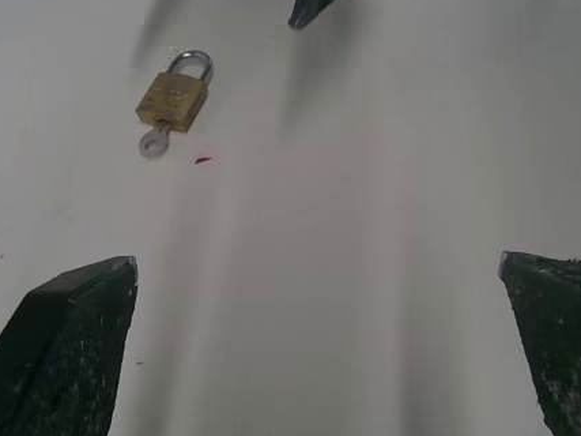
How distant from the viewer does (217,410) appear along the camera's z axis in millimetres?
166

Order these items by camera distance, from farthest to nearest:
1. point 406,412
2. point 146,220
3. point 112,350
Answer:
point 146,220 → point 406,412 → point 112,350

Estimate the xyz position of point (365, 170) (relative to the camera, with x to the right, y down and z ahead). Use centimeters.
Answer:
(2.8, -1.8, 20.6)

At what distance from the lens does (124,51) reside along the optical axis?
250 mm

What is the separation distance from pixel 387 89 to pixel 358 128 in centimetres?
2.4

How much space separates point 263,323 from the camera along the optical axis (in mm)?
180

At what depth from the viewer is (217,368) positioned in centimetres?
17.3

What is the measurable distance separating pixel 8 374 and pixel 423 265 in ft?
0.484

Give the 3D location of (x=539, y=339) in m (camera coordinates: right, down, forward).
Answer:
(0.042, 0.020, 0.090)

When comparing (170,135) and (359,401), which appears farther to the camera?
(170,135)

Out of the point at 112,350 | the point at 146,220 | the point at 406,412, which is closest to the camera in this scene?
the point at 112,350

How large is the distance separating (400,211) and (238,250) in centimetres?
6.0

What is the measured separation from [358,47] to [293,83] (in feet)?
0.114

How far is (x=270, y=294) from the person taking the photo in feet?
0.606

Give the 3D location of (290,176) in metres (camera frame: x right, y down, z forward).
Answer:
(0.000, -0.016, 0.208)

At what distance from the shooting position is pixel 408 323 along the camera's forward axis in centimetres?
17.7

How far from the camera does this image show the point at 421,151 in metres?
0.209

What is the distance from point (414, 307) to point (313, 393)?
44 mm

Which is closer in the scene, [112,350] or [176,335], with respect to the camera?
[112,350]

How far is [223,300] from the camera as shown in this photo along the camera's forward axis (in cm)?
18.5

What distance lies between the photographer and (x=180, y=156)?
0.217 meters

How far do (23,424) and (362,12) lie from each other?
231mm

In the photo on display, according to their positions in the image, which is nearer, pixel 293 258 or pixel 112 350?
pixel 112 350
